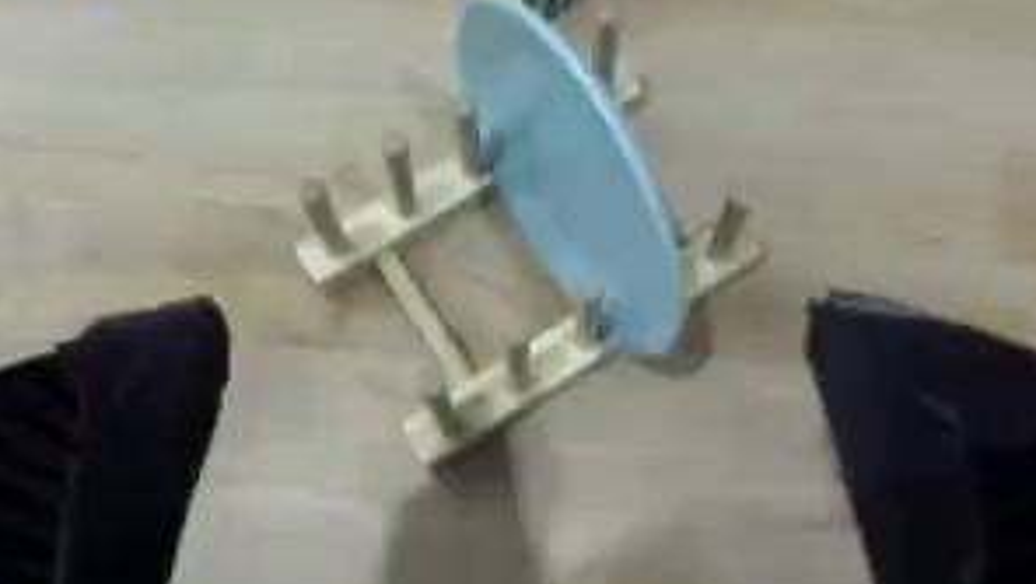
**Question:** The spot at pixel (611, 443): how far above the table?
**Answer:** Approximately 0.0 cm.

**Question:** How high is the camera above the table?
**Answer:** Approximately 40.6 cm.

